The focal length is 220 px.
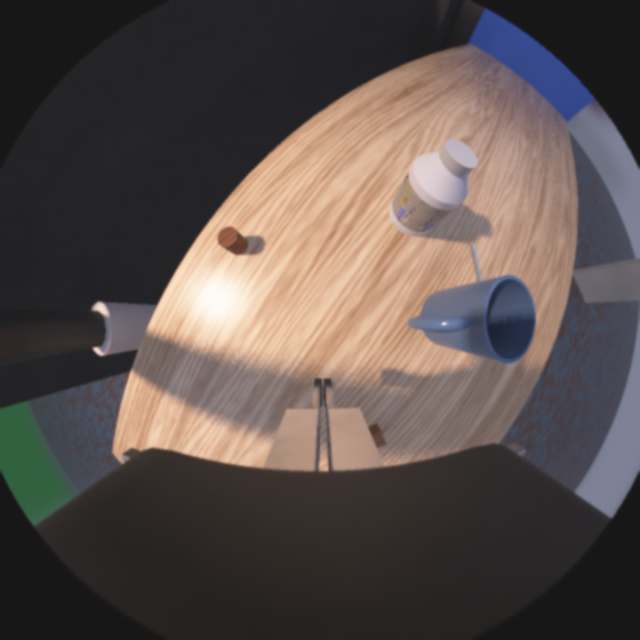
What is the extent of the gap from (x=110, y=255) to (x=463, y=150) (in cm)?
54.7

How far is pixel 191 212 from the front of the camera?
1.378 feet

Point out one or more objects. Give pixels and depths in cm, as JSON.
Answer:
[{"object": "cylinder", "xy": [232, 240], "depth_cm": 20.7}, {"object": "mug", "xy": [472, 303], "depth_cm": 13.8}, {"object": "bottle", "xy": [432, 188], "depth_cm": 14.2}]

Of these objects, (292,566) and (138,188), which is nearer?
(292,566)

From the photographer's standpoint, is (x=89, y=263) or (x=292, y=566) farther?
(x=89, y=263)

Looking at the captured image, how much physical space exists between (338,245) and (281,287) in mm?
80

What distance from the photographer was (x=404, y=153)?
23.2 centimetres

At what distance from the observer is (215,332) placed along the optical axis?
0.245m

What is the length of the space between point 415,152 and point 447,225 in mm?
123

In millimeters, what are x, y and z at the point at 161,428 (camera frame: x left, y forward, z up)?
(247, 251, -169)

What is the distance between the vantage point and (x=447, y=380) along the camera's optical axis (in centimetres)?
23.6

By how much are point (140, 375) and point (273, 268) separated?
10.52 inches

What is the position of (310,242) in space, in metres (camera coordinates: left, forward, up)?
(0.011, 0.239, 0.088)

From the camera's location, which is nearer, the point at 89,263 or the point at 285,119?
the point at 89,263

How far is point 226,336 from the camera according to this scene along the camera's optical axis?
244 mm

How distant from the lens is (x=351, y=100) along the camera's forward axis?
23.2cm

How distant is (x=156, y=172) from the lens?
25.8cm

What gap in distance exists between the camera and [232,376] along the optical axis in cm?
24.5
